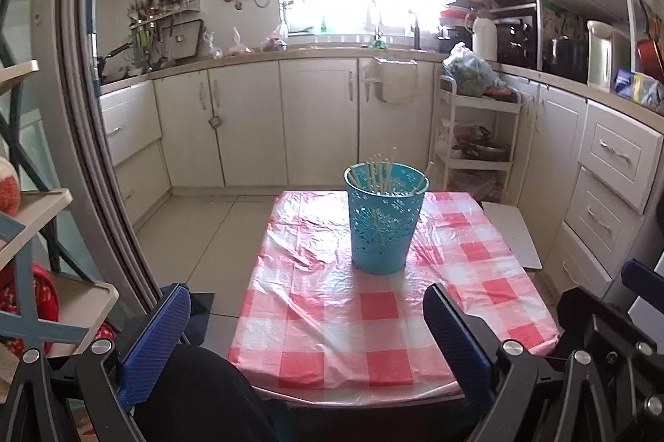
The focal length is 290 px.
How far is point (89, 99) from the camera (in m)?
0.342
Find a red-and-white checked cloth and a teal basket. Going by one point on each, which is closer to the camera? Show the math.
Red-and-white checked cloth: at (326, 333), depth ≈ 37.5 cm
Teal basket: at (381, 220), depth ≈ 41.3 cm
Comparison: 37.5 < 41.3
Closer to the camera: red-and-white checked cloth
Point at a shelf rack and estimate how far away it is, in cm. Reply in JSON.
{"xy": [446, 88], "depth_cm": 106.3}
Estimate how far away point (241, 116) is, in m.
1.407
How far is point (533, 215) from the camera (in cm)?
95.1
